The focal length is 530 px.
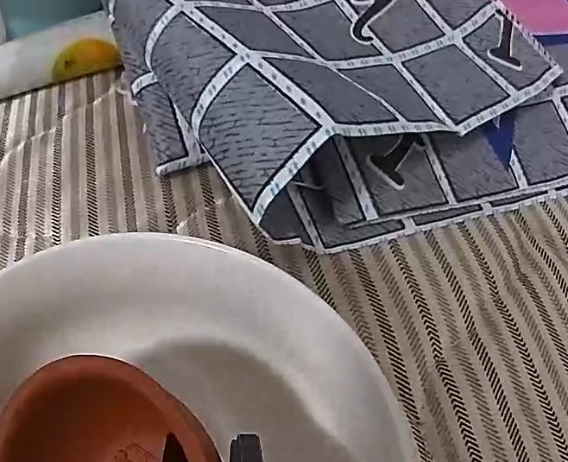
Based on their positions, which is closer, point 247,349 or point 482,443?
point 247,349

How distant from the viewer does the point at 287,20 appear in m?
0.211

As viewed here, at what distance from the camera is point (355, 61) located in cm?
20.6

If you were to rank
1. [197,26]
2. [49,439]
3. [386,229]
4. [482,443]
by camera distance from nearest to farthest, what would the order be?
1. [49,439]
2. [482,443]
3. [197,26]
4. [386,229]

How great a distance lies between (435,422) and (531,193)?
11.6 cm

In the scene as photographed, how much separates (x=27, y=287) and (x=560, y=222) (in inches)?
8.10

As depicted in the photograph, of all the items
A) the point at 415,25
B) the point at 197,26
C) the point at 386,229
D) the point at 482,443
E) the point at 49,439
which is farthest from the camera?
the point at 415,25

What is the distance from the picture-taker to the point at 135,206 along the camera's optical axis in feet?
0.685

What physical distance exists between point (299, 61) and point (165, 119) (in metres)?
0.063

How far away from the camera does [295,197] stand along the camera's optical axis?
0.194 m

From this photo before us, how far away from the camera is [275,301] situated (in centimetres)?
11.7

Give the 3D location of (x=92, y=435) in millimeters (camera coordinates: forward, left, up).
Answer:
(117, 46, -49)

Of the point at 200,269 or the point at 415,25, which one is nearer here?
the point at 200,269

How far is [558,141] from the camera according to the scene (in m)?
0.221

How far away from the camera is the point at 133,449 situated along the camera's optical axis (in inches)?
4.66

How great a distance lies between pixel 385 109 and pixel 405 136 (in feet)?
0.132

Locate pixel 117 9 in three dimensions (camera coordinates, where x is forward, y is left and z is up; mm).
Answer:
(208, 67, 98)

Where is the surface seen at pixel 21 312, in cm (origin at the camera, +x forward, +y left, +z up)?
(11.8, 6.4, -1.9)

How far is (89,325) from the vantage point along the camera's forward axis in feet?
0.409

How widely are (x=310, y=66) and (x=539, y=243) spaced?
11.7cm

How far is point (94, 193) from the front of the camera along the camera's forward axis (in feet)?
0.703

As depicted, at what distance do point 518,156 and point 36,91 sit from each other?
245 millimetres

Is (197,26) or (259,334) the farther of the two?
(197,26)
